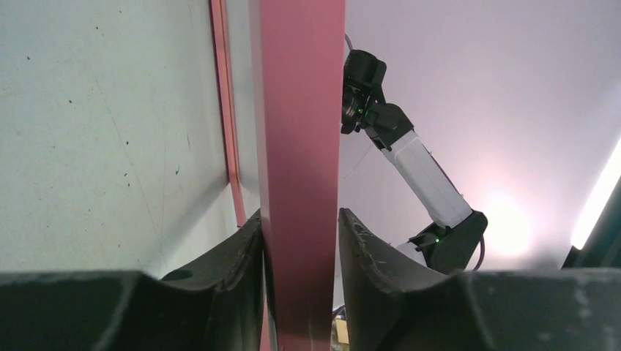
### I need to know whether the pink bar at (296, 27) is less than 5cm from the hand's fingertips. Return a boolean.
False

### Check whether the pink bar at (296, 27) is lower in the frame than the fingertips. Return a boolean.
False

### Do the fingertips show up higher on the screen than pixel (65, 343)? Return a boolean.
True

